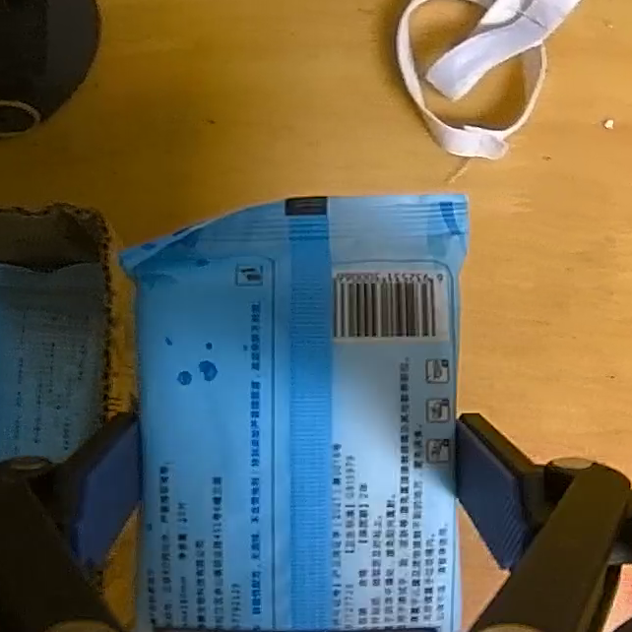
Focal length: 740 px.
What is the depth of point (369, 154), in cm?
29.1
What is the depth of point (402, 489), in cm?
13.3
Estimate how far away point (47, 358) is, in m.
0.25
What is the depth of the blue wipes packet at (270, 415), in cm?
13.9
